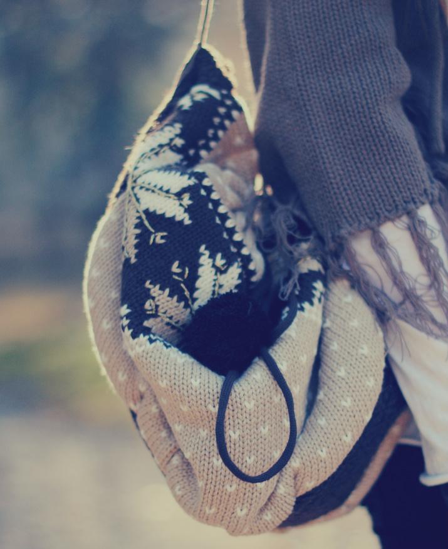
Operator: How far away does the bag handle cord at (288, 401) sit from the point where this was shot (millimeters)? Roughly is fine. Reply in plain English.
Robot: Somewhere near 944 millimetres.
